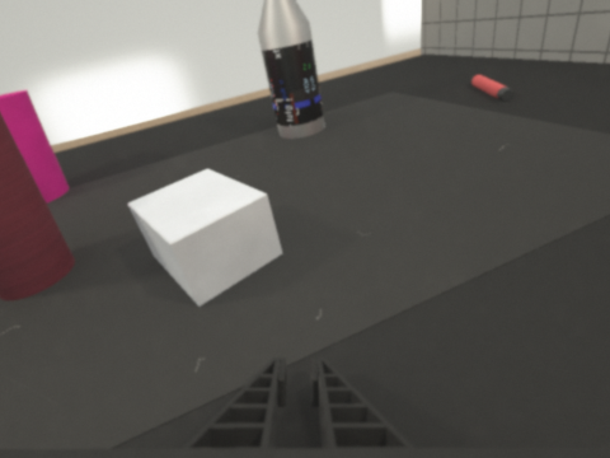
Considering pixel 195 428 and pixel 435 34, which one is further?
pixel 435 34

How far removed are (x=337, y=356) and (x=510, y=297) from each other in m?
0.086

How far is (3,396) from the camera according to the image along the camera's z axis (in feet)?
0.541

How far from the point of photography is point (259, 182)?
0.327 m

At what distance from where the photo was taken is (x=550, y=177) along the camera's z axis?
0.798ft

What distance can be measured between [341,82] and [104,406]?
2.116ft

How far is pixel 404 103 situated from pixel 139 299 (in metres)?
0.401

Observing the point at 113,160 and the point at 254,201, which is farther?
the point at 113,160

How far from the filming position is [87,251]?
27.3 centimetres

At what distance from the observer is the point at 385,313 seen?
16.7 centimetres

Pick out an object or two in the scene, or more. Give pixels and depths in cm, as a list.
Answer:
- bottle (290, 69): 37.9 cm
- marker (492, 88): 41.2 cm
- box (207, 232): 18.2 cm

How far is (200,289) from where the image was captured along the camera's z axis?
19.0 cm

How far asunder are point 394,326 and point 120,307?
6.26 inches

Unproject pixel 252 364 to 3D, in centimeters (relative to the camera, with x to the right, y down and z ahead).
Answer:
(-2.4, 6.1, 15.5)

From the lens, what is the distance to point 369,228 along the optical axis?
0.755 feet

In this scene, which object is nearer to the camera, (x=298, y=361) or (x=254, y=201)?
(x=298, y=361)

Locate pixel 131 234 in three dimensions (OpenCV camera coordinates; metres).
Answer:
(-0.143, 0.005, 0.283)

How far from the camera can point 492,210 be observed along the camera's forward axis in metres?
0.222
